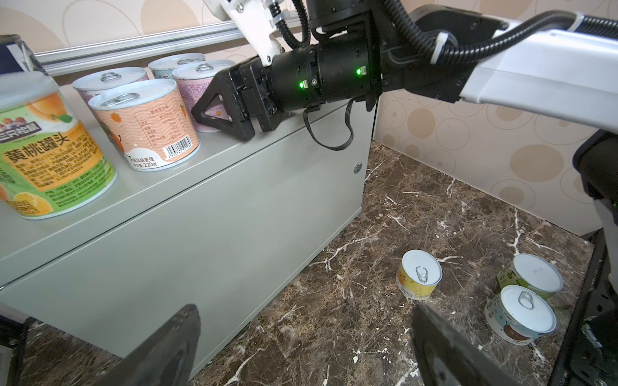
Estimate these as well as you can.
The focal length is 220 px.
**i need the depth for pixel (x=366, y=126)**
0.448 m

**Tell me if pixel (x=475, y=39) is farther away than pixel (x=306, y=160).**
No

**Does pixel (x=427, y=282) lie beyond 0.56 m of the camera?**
No

